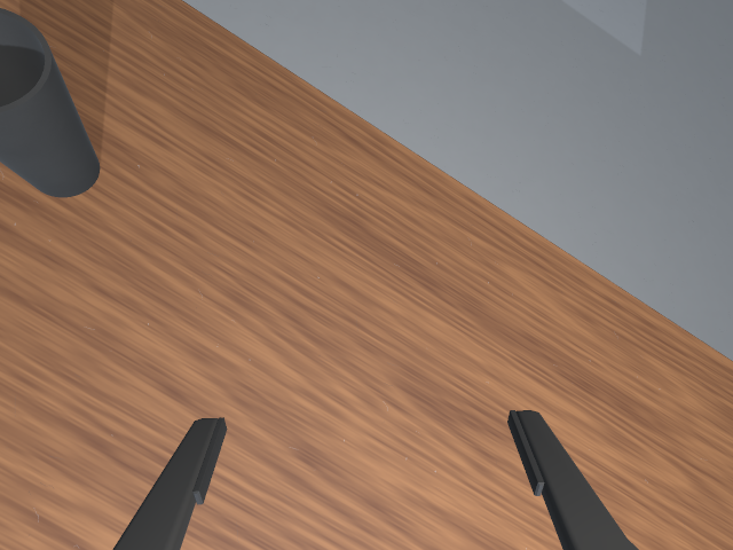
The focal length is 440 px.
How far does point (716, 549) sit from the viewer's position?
14.38 inches

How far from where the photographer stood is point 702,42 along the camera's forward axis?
6.098 ft

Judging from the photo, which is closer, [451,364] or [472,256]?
[451,364]

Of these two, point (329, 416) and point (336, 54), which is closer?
point (329, 416)

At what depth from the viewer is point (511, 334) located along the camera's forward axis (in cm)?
37.3

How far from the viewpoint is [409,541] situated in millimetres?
309

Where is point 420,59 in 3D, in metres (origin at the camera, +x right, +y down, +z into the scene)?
(0.181, -0.720, 1.457)

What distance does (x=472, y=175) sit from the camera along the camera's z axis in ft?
4.526

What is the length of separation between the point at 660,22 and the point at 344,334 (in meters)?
2.231

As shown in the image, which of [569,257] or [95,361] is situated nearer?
[95,361]

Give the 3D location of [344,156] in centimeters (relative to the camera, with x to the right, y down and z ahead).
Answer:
(-1.9, -10.3, 38.0)

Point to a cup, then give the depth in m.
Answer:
[41, 116], 0.232 m

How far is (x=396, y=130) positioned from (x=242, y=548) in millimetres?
1255

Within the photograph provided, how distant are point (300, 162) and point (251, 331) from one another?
0.484ft

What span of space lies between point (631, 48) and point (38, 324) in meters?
2.139

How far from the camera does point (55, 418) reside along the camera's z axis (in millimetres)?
277

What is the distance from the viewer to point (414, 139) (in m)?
1.363

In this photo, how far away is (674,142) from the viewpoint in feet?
5.407
